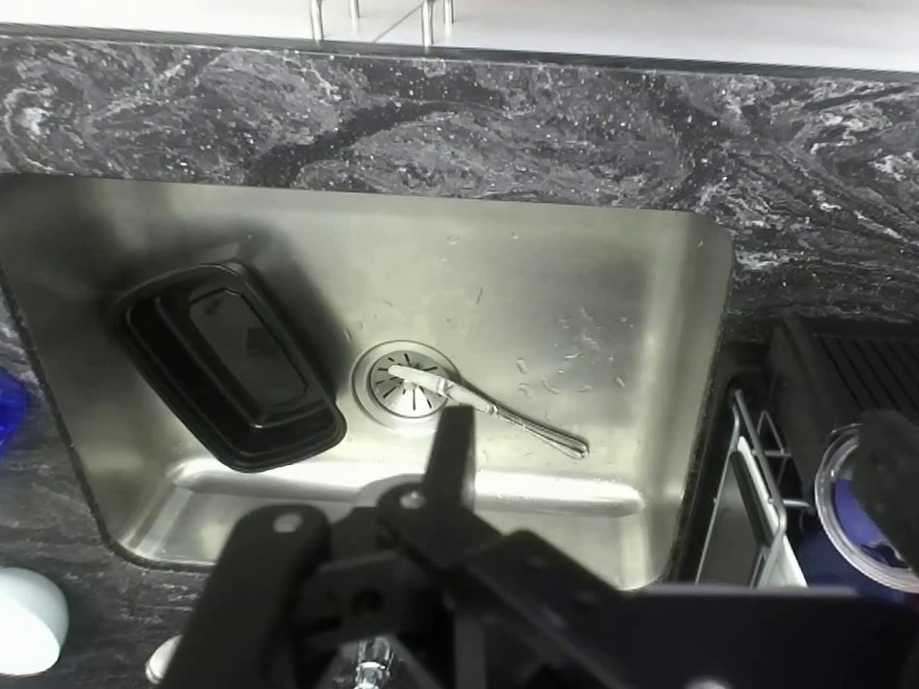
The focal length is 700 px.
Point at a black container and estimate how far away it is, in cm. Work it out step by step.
Position in the image: (223, 360)
Opposite edges: (166, 273), (292, 461)
Apparent span = sqrt((292 - 166)^2 + (461 - 273)^2) = 226 px
Real span ≈ 21.6 cm
Depth = focal length * real span / apparent span = 700 * 21.6 / 226 = 66.9 cm
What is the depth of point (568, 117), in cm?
42.5
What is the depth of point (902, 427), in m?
0.145
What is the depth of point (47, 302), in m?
0.556
